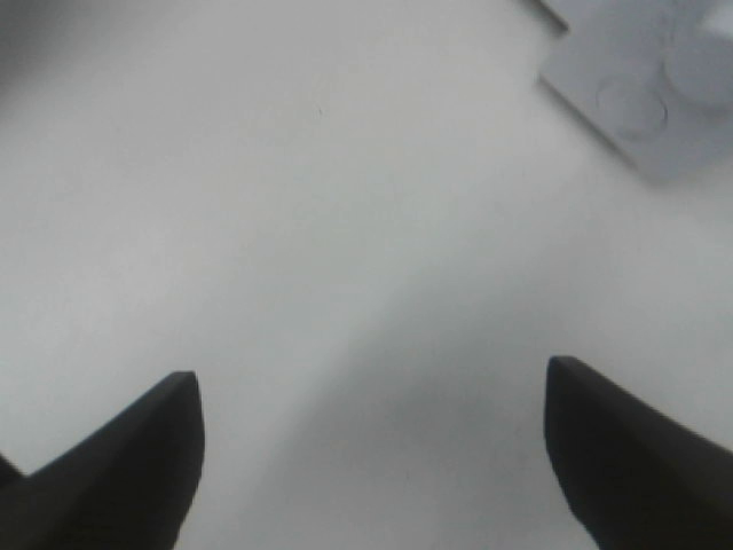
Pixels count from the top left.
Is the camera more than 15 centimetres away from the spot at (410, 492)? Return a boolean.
True
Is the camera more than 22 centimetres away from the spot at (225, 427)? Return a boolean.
True
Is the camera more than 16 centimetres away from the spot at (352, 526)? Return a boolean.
True
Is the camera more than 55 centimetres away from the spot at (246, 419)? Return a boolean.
False
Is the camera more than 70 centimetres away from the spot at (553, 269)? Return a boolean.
False
